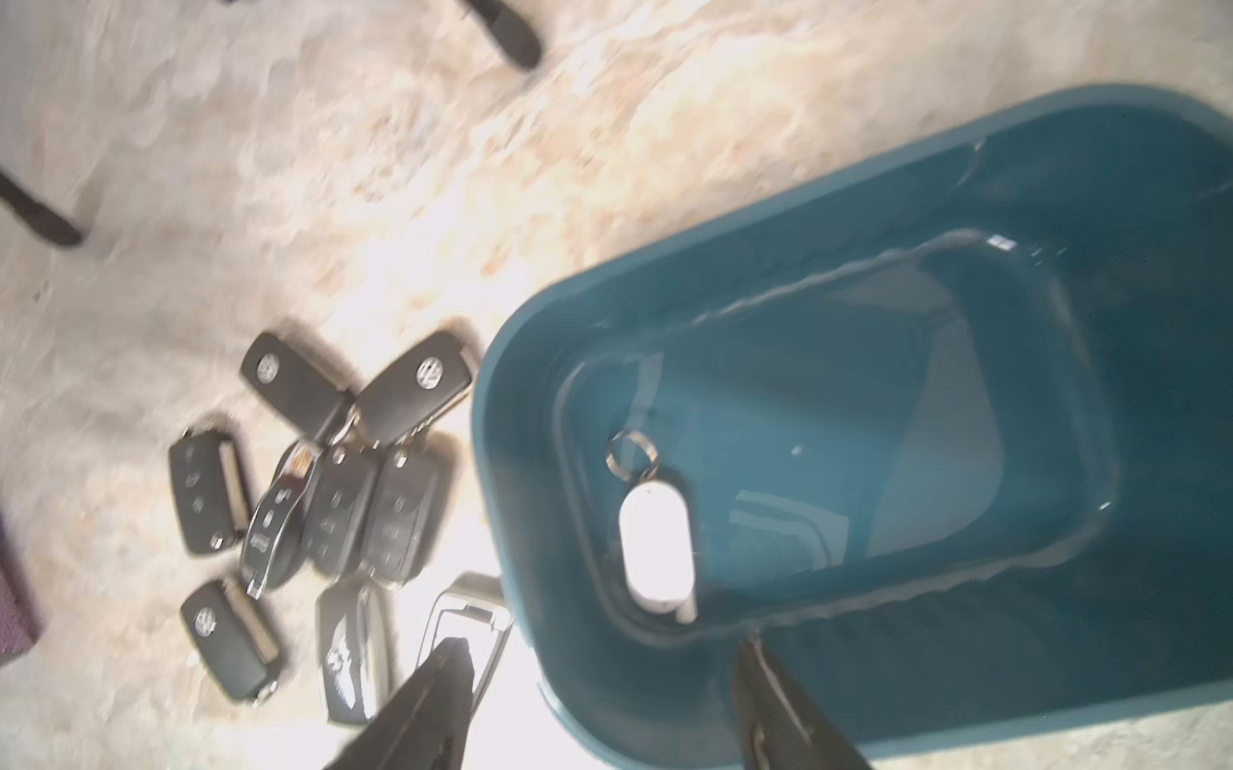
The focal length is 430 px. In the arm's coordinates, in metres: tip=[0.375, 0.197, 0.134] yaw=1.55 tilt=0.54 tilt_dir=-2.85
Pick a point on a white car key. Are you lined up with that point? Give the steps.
White car key: pixel (654, 533)
Spot straight below the gripper: (644, 533)
Offset right in the picture ≈ 0.005 m
Offset up in the picture ≈ 0.000 m
Picture right, in the arm's axes = (cos(yaw), sin(yaw)) = (cos(1.55), sin(1.55)) = (0.021, 1.000)
Picture up, in the arm's axes = (-sin(yaw), cos(yaw)) = (-1.000, 0.021)
Move = offset right * picture right + offset up * picture up = 0.005 * (0.021, 1.000) + 0.000 * (-1.000, 0.021) = (0.000, 0.005) m
Goal = tip + move = (0.375, 0.197) + (0.000, 0.005) = (0.375, 0.202) m
Length of the move = sqrt(0.000^2 + 0.005^2) = 0.005 m
Lined up (within 0.02 m)? 0.005 < 0.02, so yes
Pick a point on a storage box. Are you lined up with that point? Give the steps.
Storage box: pixel (834, 246)
Spot straight below the gripper: (644, 533)
Offset right in the picture ≈ 0.081 m
Offset up in the picture ≈ 0.117 m
Picture right, in the arm's axes = (cos(yaw), sin(yaw)) = (cos(1.55), sin(1.55)) = (0.021, 1.000)
Picture up, in the arm's axes = (-sin(yaw), cos(yaw)) = (-1.000, 0.021)
Move = offset right * picture right + offset up * picture up = 0.081 * (0.021, 1.000) + 0.117 * (-1.000, 0.021) = (-0.115, 0.083) m
Goal = tip + move = (0.375, 0.197) + (-0.115, 0.083) = (0.260, 0.280) m
Length of the move = sqrt((-0.115)^2 + 0.083^2) = 0.142 m
Lined up (within 0.02 m)? 0.142 >= 0.02, so no
